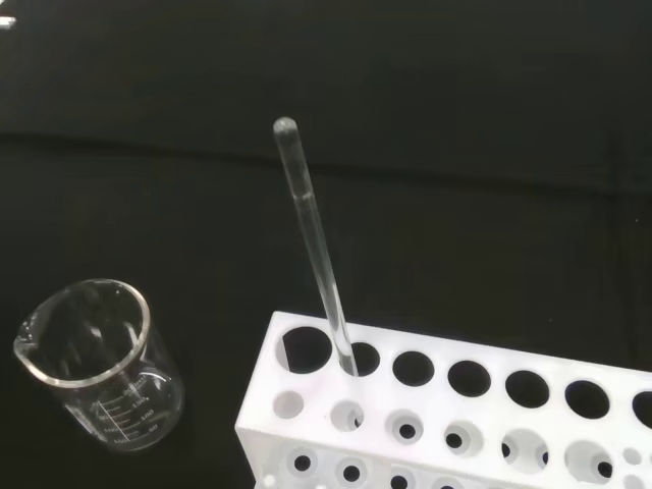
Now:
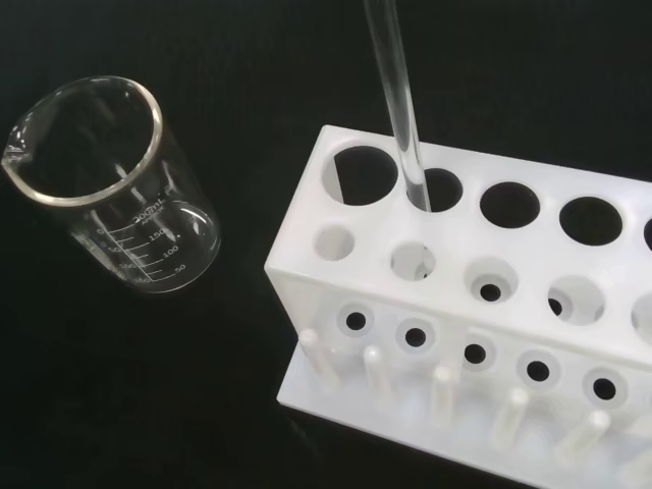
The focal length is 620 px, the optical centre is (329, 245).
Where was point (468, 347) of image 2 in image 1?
[393, 478]
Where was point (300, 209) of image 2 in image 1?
[260, 378]
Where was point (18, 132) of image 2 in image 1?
[27, 326]
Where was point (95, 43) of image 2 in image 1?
[68, 232]
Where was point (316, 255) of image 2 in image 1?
[274, 415]
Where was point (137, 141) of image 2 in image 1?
[124, 327]
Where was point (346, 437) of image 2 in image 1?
out of view
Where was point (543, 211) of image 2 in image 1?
[436, 372]
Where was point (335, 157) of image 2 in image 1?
[284, 336]
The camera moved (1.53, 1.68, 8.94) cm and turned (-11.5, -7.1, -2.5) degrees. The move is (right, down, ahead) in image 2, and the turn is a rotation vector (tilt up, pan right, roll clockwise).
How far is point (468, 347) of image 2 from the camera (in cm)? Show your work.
Same point in image 1: (393, 478)
Lens distortion: small
Corrected for the turn = (393, 478) rotated by (11.5, 7.1, 2.5) degrees = (459, 351)
Disparity in x = 459 - 468 = -9 px, too small to triangulate
Depth ≈ 29.8 cm
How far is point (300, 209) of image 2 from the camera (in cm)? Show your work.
Same point in image 1: (260, 378)
Lens distortion: small
Corrected for the turn = (260, 378) rotated by (11.5, 7.1, 2.5) degrees = (335, 250)
Disparity in y = 250 - 209 = 41 px
Pixels from centre = 250 - 245 = 5 px
Depth = (focal length * move down - pixels from centre * move ahead) / disparity = (620 * 1.68 - 5 * 8.94) / 41 = (1041.6 - 44.7) / 41 = 996.9 / 41 = 24.3 cm
